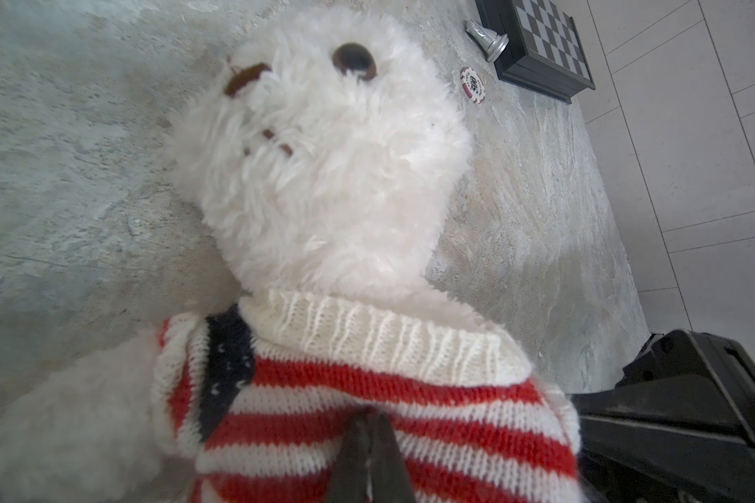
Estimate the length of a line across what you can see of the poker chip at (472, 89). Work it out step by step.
Real size ≈ 4.2 cm
Opposite edges: (469, 67), (475, 104)
Apparent size = √((475 − 469)² + (104 − 67)²) = 37 px
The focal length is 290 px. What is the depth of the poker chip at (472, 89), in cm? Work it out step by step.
Depth = focal length × real size ÷ apparent size = 290 × 4.2 ÷ 37 = 32.9 cm
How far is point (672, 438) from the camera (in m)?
0.114
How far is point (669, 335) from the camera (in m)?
0.151
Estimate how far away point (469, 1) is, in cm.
37.8
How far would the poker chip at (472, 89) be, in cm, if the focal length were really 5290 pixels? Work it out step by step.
Depth = focal length × real size ÷ apparent size = 5290 × 4.2 ÷ 37 = 600.5 cm
